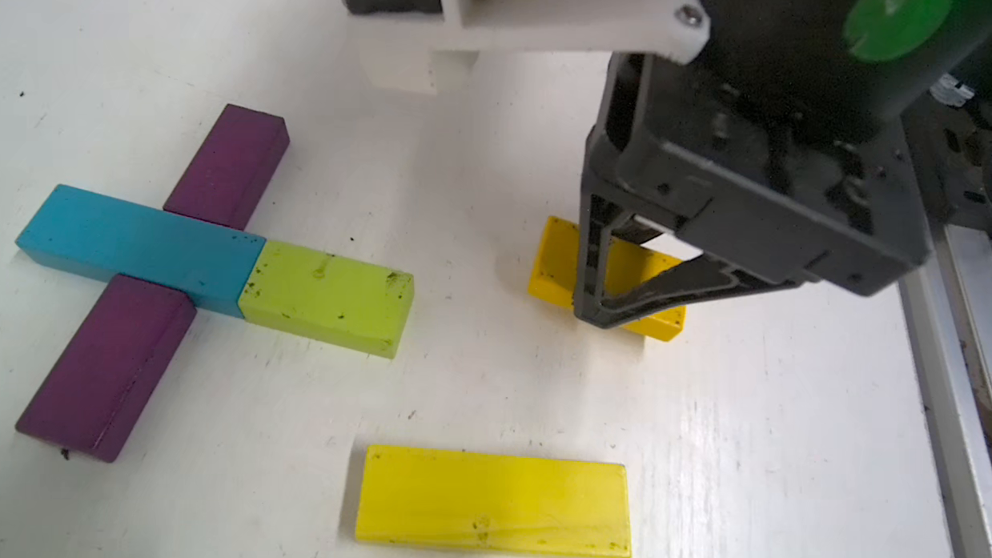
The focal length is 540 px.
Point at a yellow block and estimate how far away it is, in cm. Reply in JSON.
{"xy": [436, 499], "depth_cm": 17.8}
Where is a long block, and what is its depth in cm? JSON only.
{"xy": [319, 295], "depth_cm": 20.7}
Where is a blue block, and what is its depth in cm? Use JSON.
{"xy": [90, 235], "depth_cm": 21.1}
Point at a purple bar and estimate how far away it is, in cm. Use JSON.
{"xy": [95, 391], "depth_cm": 18.4}
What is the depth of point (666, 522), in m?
0.19
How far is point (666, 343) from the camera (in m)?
0.22
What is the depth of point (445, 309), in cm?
22.4
